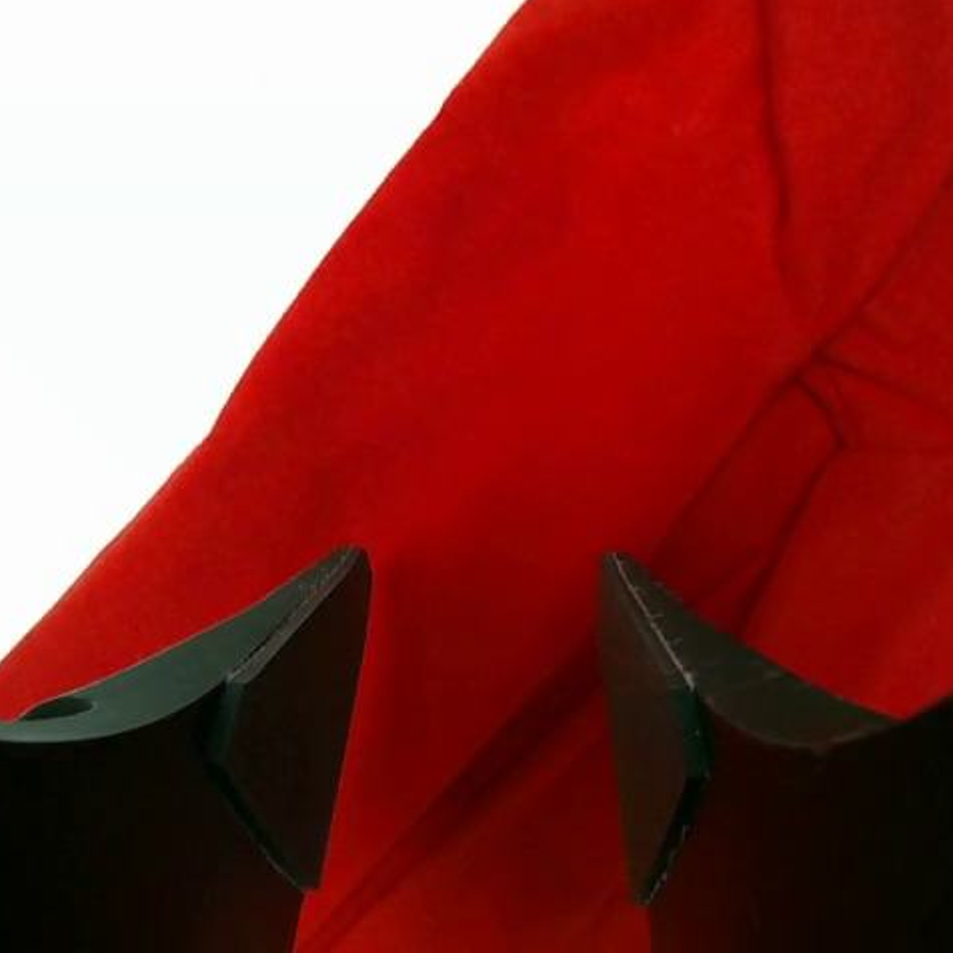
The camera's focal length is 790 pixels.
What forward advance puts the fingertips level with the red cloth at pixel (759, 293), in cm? 5.1
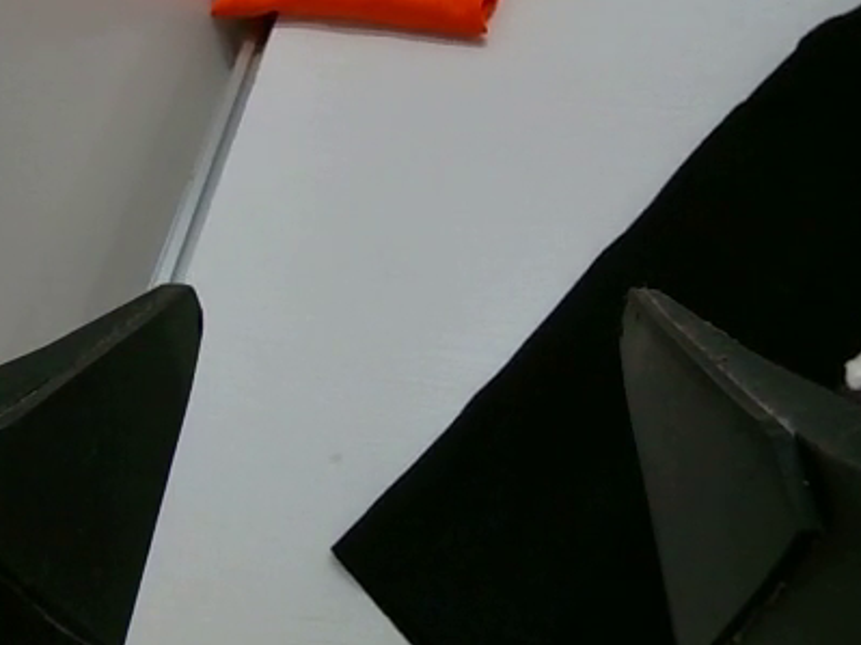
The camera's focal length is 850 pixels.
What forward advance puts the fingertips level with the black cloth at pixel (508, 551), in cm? 5.4
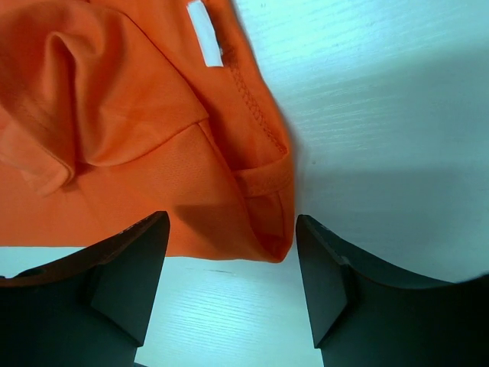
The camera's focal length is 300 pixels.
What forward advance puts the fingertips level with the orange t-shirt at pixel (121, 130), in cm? 4.1
